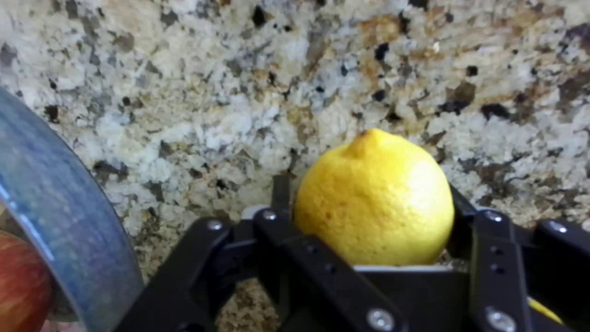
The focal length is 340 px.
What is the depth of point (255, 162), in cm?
17.7
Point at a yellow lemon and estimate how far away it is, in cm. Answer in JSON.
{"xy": [373, 202], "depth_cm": 11.7}
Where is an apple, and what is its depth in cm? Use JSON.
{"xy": [21, 281], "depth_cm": 17.6}
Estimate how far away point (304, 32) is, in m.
0.156
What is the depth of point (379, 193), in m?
0.117
